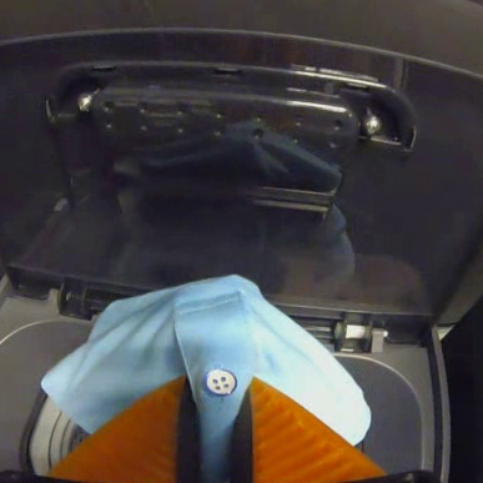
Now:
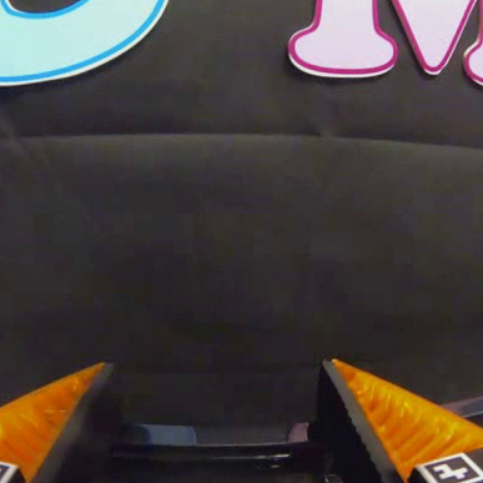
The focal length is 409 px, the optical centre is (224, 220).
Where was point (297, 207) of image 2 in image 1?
[333, 27]
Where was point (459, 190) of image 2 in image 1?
[478, 43]
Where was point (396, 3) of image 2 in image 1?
out of view
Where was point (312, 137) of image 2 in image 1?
out of view
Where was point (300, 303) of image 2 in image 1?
hidden
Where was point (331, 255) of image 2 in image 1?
hidden
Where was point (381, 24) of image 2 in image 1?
out of view
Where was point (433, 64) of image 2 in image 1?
out of view
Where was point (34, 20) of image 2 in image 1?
out of view
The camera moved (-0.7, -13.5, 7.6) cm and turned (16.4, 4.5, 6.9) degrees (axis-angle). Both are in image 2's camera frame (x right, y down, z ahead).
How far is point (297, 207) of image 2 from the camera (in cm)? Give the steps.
Match in image 1: (333, 27)
Lens distortion: too large to triangulate
Estimated depth ≈ 43.8 cm
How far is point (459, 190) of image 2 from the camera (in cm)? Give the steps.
Match in image 1: (478, 43)
Lens distortion: too large to triangulate
Estimated depth ≈ 44.0 cm
